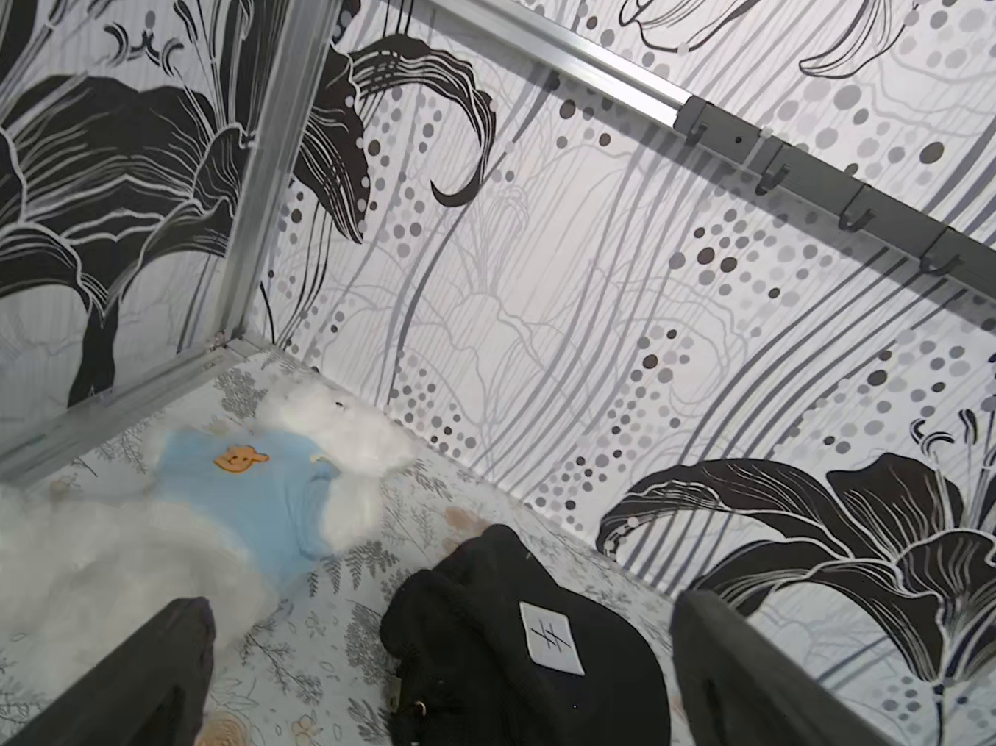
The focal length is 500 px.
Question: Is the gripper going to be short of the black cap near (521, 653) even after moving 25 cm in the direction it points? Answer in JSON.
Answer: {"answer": false}

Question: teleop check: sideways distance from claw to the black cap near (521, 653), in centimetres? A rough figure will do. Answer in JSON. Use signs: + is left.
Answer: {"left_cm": -6}

